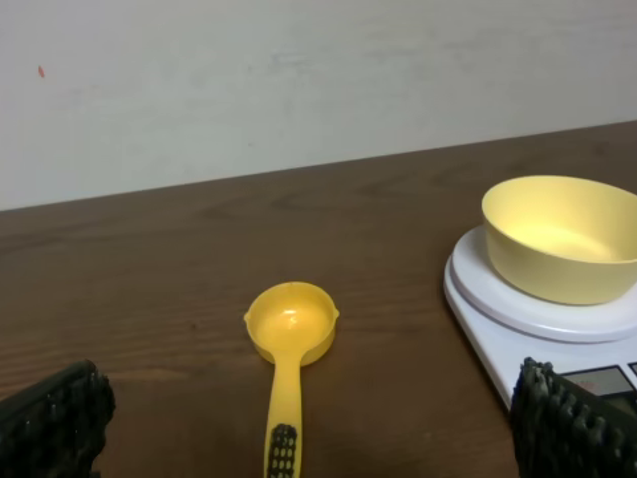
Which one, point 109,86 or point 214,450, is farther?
point 109,86

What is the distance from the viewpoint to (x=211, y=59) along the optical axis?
1.719 ft

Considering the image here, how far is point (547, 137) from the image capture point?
2.129 ft

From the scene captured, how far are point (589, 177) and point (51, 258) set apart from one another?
2.076ft

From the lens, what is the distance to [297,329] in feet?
1.06

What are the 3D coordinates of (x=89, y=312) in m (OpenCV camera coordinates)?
(-0.202, 0.065, 0.377)

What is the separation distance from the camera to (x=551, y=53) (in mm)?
602

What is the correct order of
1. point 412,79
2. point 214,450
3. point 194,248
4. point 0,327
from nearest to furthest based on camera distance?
point 214,450
point 0,327
point 194,248
point 412,79

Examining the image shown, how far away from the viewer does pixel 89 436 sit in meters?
0.09

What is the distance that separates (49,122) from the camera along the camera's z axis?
52.6cm

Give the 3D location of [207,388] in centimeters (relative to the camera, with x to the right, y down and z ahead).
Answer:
(-7.7, 10.4, 29.9)

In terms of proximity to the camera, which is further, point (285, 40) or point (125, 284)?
point (285, 40)

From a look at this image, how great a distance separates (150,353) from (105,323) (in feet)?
0.21

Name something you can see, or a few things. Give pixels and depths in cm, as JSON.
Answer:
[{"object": "yellow scoop", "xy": [285, 352], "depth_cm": 29.7}, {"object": "pale yellow bowl", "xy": [575, 238], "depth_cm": 34.0}]

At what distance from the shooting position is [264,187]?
0.57 metres

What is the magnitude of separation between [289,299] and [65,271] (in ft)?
0.85

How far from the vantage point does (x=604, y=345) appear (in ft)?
0.90

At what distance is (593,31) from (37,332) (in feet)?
2.50
